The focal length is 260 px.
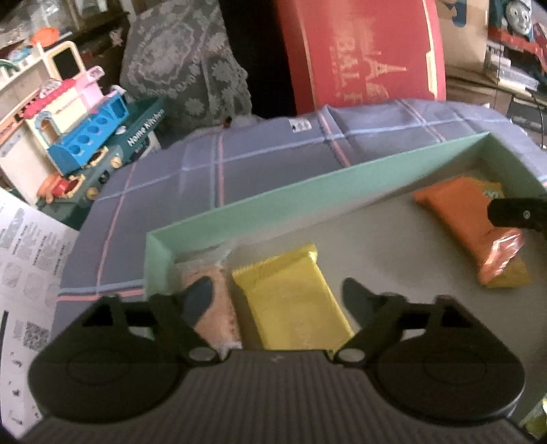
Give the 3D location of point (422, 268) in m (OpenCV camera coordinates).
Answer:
(0.125, 0.043, 0.189)

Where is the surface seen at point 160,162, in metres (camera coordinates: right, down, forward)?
(-0.184, -0.090, 0.367)

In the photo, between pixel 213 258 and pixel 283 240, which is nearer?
pixel 213 258

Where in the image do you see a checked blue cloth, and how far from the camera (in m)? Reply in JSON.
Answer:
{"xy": [205, 170], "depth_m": 0.325}

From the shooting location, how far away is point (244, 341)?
0.167 meters

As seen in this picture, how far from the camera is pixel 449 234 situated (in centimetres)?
20.2

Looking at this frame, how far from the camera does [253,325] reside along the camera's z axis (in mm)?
173

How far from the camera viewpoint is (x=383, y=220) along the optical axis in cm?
22.6

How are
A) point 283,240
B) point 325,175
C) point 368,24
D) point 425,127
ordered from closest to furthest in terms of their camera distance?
point 325,175, point 283,240, point 425,127, point 368,24

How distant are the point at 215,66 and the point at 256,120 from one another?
222 mm

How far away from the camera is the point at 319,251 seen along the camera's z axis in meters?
0.218

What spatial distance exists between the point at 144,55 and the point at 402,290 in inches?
40.75

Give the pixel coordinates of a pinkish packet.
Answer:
(218, 307)

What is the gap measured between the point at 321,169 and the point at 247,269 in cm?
15.5

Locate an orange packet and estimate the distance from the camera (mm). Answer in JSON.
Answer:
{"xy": [468, 222], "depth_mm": 181}

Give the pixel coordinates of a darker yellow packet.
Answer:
(512,276)

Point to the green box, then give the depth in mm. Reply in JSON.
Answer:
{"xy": [274, 201], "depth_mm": 204}

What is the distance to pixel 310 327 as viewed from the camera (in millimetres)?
159

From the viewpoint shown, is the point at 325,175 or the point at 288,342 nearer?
the point at 288,342

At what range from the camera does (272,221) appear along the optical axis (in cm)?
21.8

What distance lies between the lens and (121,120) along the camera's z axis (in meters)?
0.641

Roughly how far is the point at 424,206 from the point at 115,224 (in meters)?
0.378
